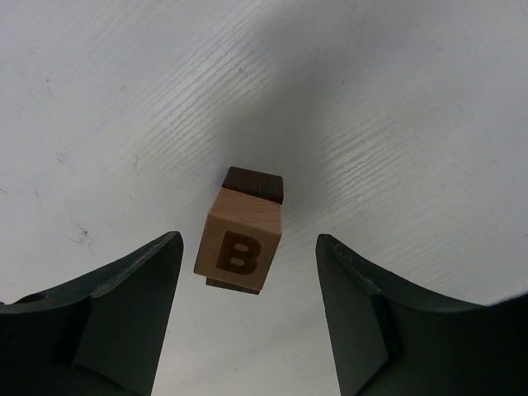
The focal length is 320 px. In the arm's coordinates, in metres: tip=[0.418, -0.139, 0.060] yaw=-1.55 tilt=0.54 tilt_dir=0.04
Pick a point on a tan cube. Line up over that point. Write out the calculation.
Tan cube: pixel (242, 231)
Going straight down, the gripper lands at: (248, 239)
Offset right in the picture ≈ -0.001 m
Offset up in the picture ≈ 0.014 m
Picture right, in the arm's axes = (cos(yaw), sin(yaw)) = (cos(-1.55), sin(-1.55)) = (0.021, -1.000)
Picture up, in the arm's axes = (-sin(yaw), cos(yaw)) = (1.000, 0.021)
Move = offset right * picture right + offset up * picture up = -0.001 * (0.021, -1.000) + 0.014 * (1.000, 0.021) = (0.014, 0.001) m
New position = tip + move = (0.418, -0.139) + (0.014, 0.001) = (0.432, -0.138) m
Length of the move = sqrt(0.014^2 + 0.001^2) = 0.014 m
Lined up before moving (within 0.02 m)? 0.014 < 0.02, so yes
